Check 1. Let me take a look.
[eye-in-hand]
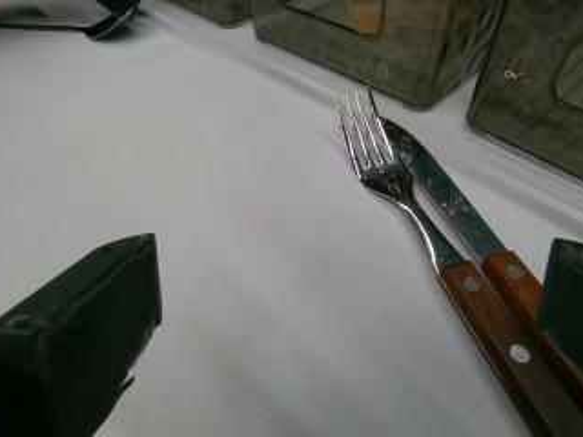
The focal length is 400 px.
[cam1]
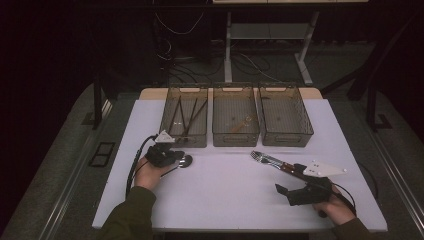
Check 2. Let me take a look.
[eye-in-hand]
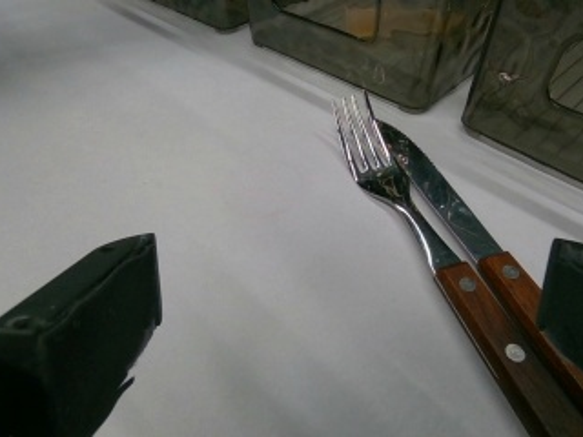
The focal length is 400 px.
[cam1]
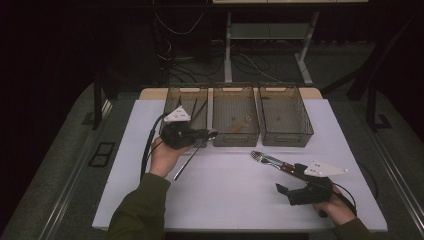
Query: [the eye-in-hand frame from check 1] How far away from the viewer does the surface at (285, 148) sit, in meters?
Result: 0.206 meters
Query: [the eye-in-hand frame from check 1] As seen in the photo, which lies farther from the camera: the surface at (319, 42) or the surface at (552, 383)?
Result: the surface at (319, 42)
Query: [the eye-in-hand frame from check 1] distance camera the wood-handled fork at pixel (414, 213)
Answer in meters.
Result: 0.167 meters
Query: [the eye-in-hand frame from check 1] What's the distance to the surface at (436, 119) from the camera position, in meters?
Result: 0.214 meters
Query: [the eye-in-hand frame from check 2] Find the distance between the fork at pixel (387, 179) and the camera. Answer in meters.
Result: 0.184 meters
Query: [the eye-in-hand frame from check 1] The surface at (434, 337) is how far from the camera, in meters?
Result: 0.133 meters
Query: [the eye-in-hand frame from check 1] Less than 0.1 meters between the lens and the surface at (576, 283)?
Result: yep
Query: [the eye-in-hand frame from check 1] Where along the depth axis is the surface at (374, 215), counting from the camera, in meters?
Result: 0.171 meters
